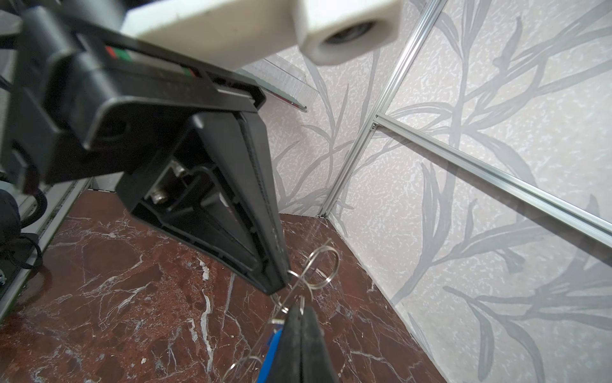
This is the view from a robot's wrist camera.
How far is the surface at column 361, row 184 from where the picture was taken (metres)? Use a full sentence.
Relative to the camera, the surface at column 361, row 184 sits at a depth of 0.786 m.
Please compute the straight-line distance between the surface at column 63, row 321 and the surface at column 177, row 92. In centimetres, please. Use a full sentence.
As the crow flies, the surface at column 63, row 321 to the surface at column 177, row 92 is 38.8 cm.
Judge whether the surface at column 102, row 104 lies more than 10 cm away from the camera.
No.
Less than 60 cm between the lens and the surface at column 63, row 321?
Yes.
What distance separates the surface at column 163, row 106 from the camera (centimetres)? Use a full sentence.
From the lens, the surface at column 163, row 106 is about 6.8 cm away.
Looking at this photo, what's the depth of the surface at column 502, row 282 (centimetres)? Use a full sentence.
In camera coordinates, the surface at column 502, row 282 has a depth of 44.6 cm.
